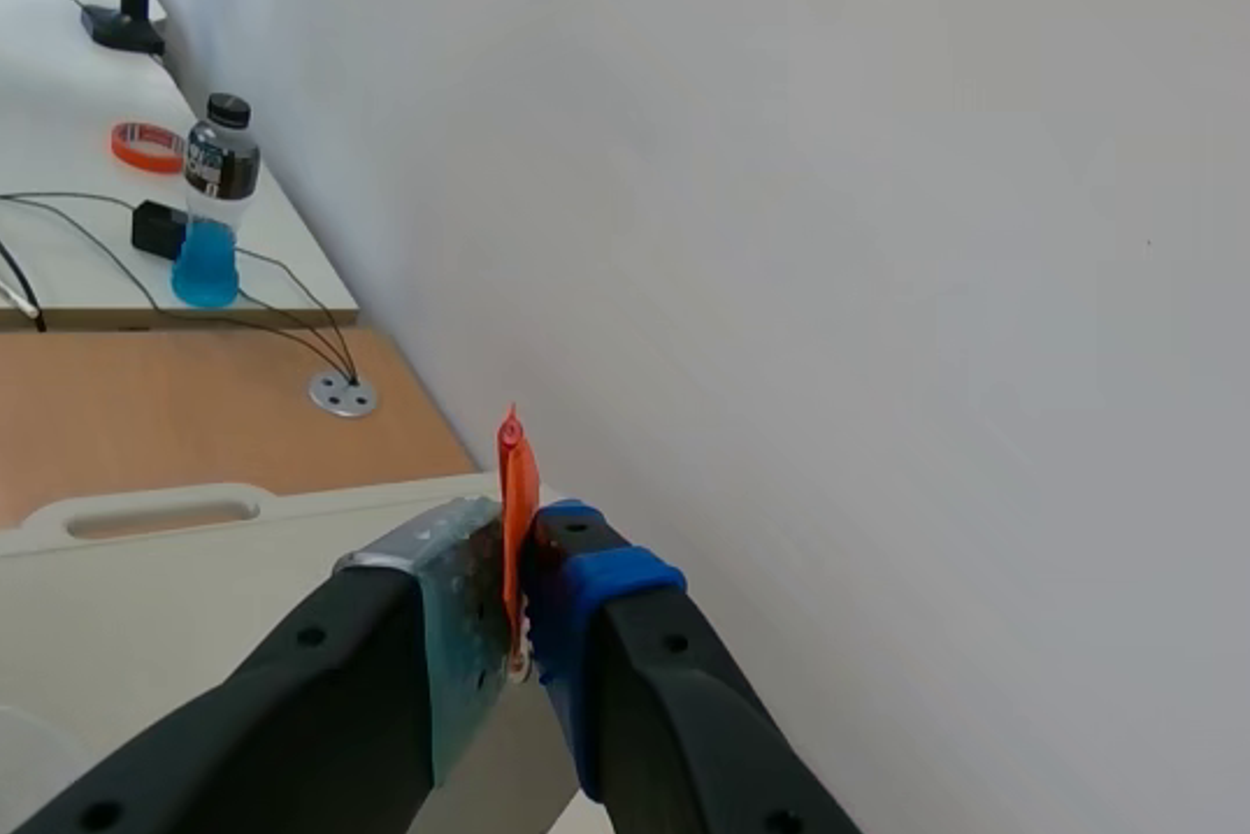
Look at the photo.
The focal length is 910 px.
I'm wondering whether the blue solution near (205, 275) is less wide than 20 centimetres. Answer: Yes.
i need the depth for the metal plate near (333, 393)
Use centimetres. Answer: 98.3
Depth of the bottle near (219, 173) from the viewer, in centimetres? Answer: 89.1
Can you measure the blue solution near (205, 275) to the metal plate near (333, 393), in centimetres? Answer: 19.1
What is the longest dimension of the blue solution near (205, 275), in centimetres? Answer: 9.1
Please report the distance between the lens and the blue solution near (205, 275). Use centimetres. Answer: 98.3
